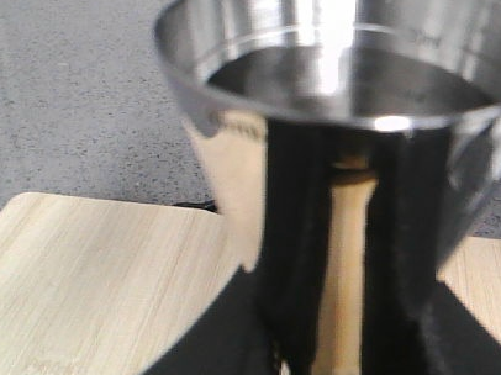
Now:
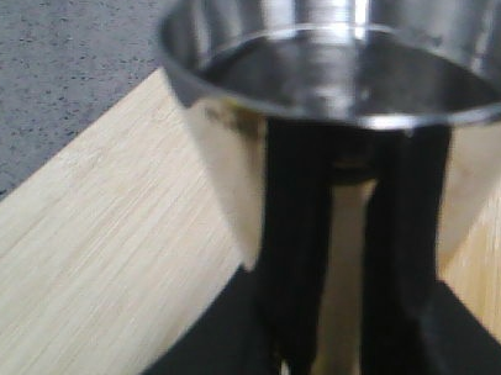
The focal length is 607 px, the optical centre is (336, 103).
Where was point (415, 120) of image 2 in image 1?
moved
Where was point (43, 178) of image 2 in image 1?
out of view
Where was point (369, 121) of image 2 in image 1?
moved
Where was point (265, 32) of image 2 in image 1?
moved
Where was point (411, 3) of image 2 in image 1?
moved
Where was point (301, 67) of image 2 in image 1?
moved
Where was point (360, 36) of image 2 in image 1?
moved
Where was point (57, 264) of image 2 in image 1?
out of view
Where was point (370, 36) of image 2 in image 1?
moved
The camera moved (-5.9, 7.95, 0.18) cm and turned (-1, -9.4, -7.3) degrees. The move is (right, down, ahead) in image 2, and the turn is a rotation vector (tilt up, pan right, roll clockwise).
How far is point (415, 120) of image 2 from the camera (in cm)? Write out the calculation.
Same point in image 1: it moved, so can't triangulate
Estimated depth ≈ 5.5 cm
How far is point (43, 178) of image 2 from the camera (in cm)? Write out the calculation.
Same point in image 1: out of view, so can't triangulate
Estimated depth ≈ 21.5 cm
